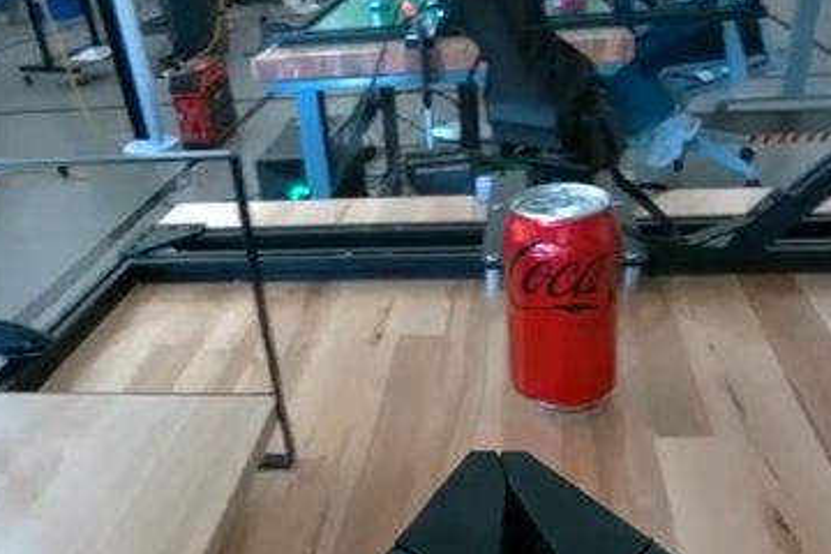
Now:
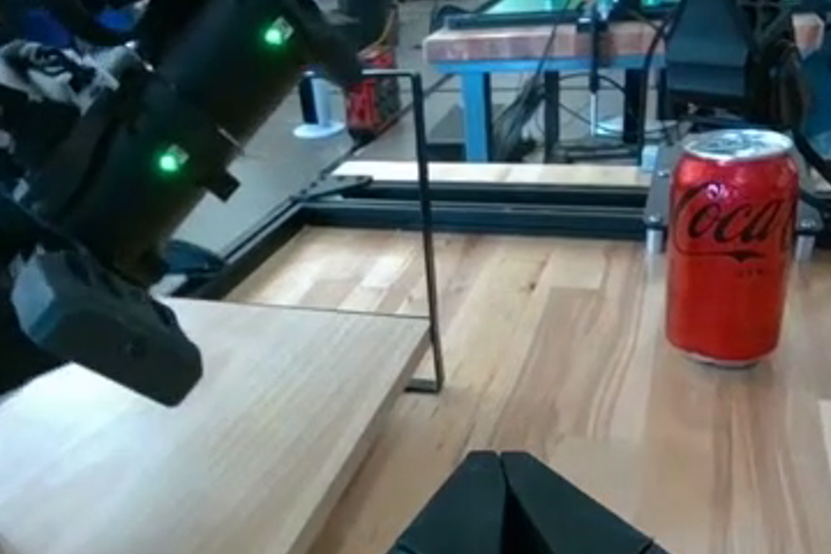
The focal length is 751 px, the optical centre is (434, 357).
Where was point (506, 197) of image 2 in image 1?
[346, 240]
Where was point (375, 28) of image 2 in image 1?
moved
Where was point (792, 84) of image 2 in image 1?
[604, 127]
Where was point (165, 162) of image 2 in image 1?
moved
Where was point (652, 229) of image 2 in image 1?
[490, 269]
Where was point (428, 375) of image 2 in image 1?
[279, 449]
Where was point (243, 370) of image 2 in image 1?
[77, 474]
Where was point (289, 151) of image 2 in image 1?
[121, 171]
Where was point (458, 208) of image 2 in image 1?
[297, 256]
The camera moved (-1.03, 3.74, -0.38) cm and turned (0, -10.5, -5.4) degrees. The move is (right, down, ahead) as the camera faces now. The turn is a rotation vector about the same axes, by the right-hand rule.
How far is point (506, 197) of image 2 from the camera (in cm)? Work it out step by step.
Same point in image 1: (346, 240)
Lens distortion: small
With the camera's turn undone = (346, 240) rotated by (0, 10.5, 5.4) degrees = (495, 239)
Disparity in y = 239 − 197 = 42 px
Pixels from centre = 239 − 357 = -118 px
Depth = (focal length × move down − pixels from centre × move ahead) / disparity = (751 × 3.74 − (-118) × (-0.38)) / 42 = (2808.74 − 44.84) / 42 = 2763.9 / 42 = 65.8 cm
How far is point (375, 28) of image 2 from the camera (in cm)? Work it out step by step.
Same point in image 1: it moved, so can't triangulate
Depth by eye ≈ 30.0 cm
